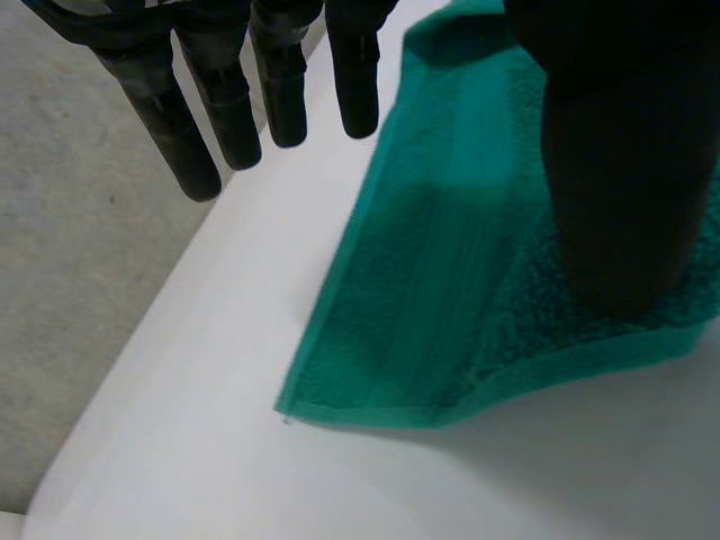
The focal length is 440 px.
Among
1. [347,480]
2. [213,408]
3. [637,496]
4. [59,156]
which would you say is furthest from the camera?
[59,156]

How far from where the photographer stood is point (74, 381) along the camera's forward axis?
1.691 feet

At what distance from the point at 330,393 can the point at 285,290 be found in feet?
0.333

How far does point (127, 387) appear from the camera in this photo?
430 mm

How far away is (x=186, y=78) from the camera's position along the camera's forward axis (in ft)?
1.742

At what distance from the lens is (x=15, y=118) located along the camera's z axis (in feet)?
1.487

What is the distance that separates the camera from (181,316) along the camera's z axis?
416mm

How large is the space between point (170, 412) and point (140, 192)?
1.033ft

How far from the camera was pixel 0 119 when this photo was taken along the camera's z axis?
447 millimetres

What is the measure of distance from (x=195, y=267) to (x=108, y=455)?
19.6 centimetres

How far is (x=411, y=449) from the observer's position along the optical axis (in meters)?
0.149

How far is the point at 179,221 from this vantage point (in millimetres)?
552

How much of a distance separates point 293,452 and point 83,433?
39.9cm

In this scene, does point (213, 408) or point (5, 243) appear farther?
point (5, 243)

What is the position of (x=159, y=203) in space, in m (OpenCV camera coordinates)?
(-0.246, -0.086, 0.537)

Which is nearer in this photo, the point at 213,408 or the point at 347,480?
the point at 347,480

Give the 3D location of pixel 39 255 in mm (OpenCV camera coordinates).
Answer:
(-353, -20, 481)

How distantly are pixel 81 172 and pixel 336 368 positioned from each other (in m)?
0.450

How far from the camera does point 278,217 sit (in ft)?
1.171

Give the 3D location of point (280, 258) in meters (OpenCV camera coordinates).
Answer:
(-0.056, -0.011, 0.308)

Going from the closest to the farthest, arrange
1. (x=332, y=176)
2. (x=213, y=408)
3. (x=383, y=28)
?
(x=213, y=408) → (x=332, y=176) → (x=383, y=28)

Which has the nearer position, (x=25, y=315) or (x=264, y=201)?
(x=264, y=201)

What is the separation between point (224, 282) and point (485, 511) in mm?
299
